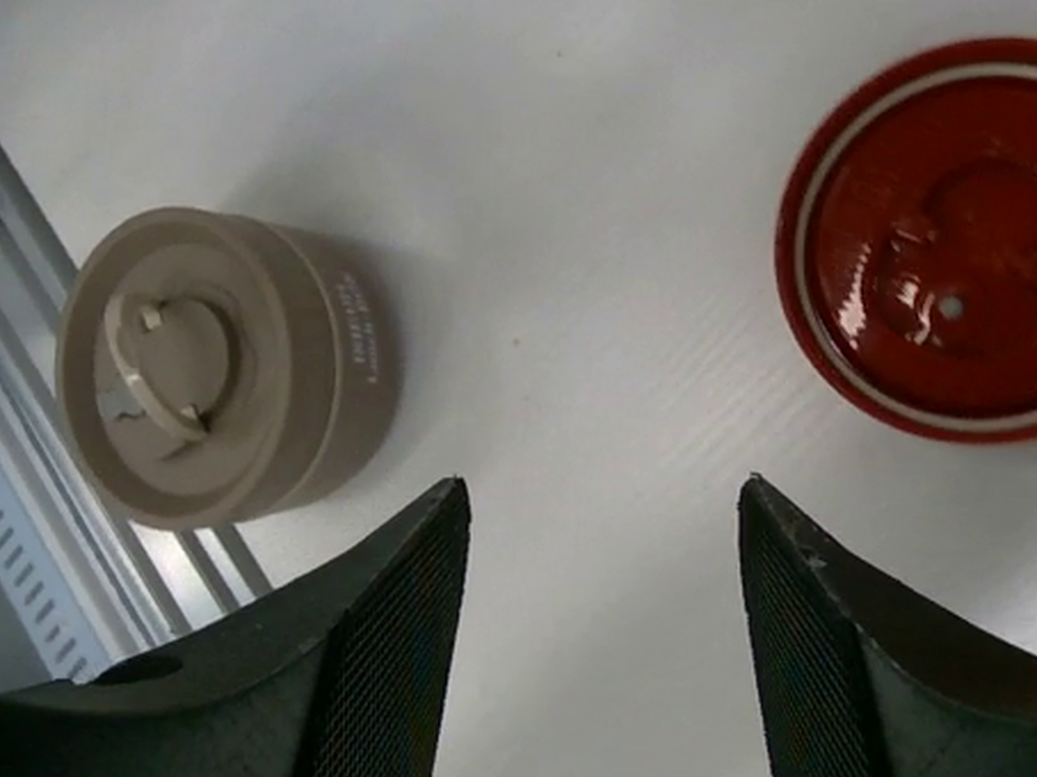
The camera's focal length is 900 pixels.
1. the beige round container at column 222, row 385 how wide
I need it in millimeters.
122 millimeters.
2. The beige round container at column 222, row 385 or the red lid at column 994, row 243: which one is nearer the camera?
The red lid.
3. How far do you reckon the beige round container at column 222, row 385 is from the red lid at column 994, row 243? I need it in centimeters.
25.4 centimeters.
